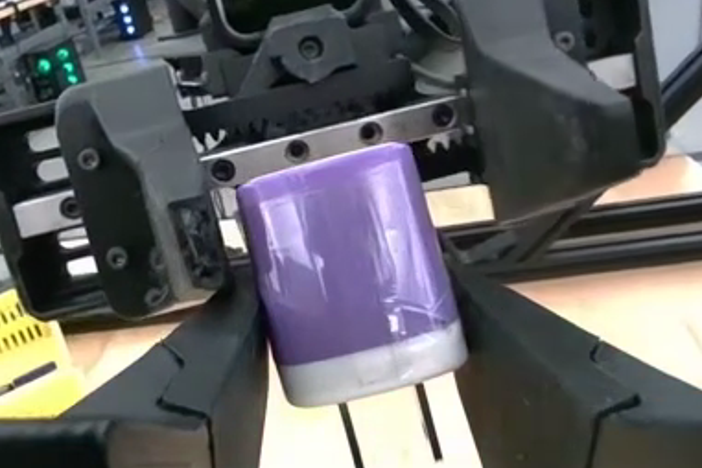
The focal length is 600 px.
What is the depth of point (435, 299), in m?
0.09
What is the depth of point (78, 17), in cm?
558.8
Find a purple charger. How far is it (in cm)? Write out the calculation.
Pixel: (351, 279)
Endpoints: (322, 161), (381, 391)
Size in pixels = sqrt((381 - 322)^2 + (391 - 161)^2) = 237 px
Physical size: about 3.5 cm
Distance from the camera = focal length * physical size / size in pixels = 600 * 3.5 / 237 = 8.9 cm
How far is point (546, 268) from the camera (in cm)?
48.7
